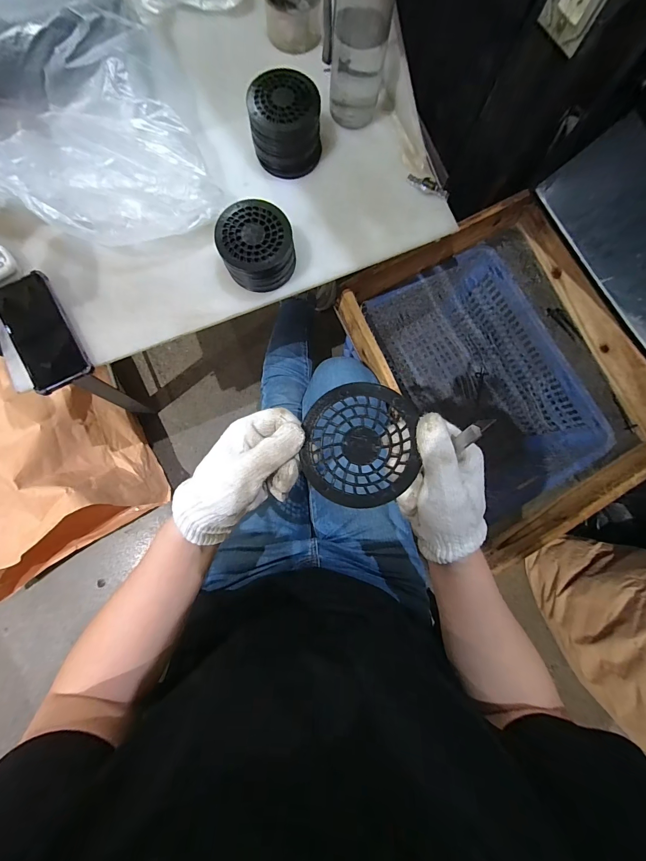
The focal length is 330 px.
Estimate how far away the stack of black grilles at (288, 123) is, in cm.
47.1
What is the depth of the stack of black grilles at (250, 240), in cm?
45.0
